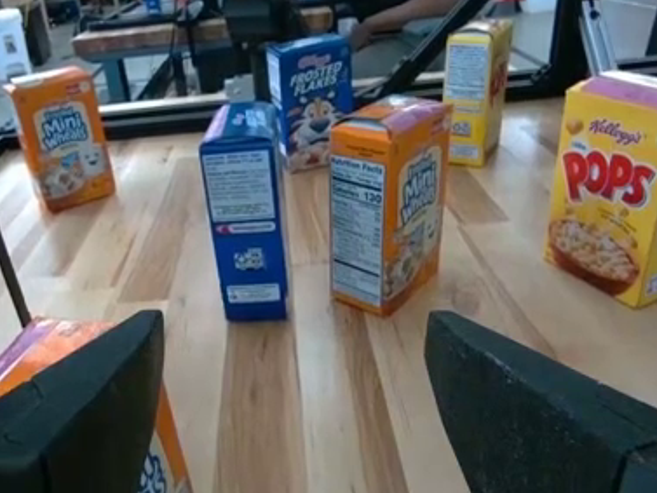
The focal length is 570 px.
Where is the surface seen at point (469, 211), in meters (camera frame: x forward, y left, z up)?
(0.493, -0.116, 0.029)

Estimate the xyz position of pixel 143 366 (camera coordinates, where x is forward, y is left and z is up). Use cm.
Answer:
(8.7, 3.0, -1.9)

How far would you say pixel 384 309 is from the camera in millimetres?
365

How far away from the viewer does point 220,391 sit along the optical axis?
31.5 centimetres

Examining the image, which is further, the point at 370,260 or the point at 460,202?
the point at 460,202

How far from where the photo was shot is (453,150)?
0.578 m

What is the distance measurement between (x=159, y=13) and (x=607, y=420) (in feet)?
6.624

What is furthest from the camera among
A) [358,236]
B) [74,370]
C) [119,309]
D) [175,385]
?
[119,309]

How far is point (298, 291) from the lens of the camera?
39.7 centimetres

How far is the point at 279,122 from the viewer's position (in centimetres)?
56.8

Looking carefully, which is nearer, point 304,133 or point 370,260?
point 370,260

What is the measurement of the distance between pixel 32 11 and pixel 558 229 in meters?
5.958

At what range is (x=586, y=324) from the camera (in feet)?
1.174

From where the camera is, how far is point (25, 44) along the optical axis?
4.908 metres

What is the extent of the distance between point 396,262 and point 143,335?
275 millimetres

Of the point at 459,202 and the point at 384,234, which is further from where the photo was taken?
the point at 459,202

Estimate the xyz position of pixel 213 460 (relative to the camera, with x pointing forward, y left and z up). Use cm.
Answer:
(27.3, 5.7, -10.5)

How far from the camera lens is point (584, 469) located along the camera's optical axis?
0.068 metres

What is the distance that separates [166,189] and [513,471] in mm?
530

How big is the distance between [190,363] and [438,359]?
0.257m

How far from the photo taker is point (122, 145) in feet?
2.276

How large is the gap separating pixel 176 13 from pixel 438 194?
5.466ft

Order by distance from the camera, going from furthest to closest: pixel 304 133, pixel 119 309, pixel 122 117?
pixel 122 117, pixel 304 133, pixel 119 309
